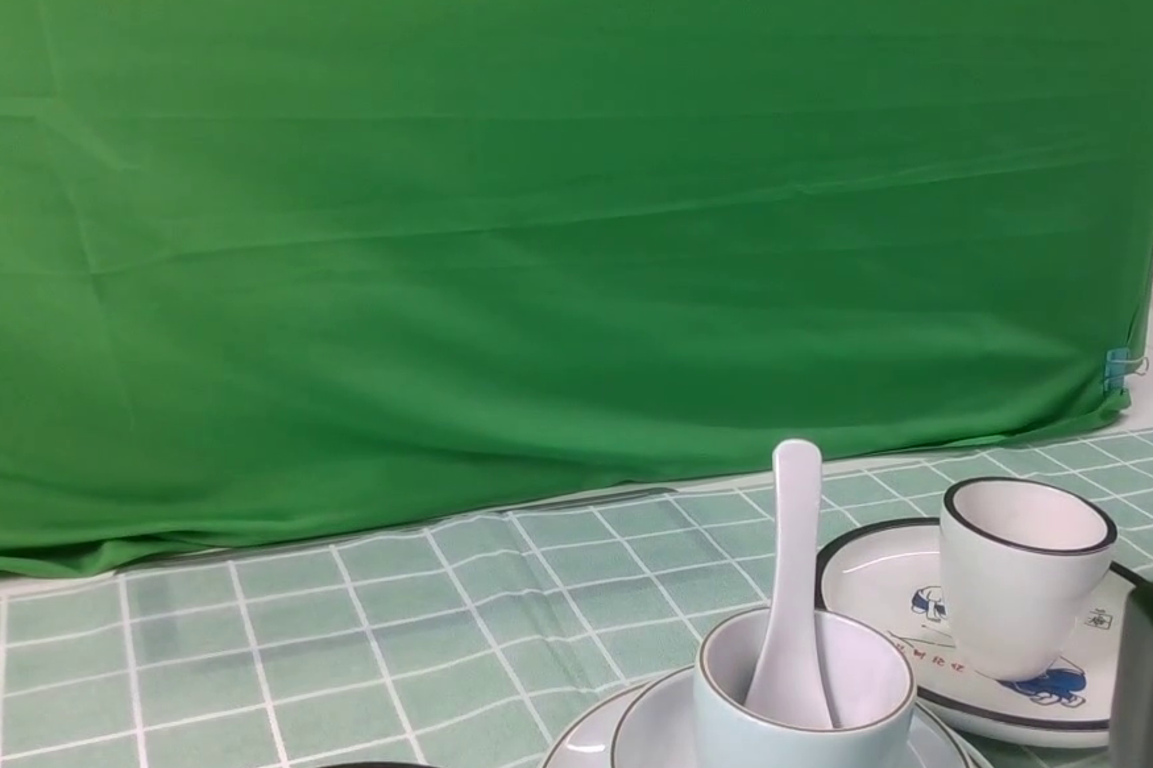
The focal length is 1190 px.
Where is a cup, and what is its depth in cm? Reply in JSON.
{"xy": [1023, 532], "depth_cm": 56.1}
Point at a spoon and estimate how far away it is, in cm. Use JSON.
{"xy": [788, 697], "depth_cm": 41.5}
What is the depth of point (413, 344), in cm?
61.5
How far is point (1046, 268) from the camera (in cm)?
79.7
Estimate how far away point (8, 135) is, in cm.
50.2
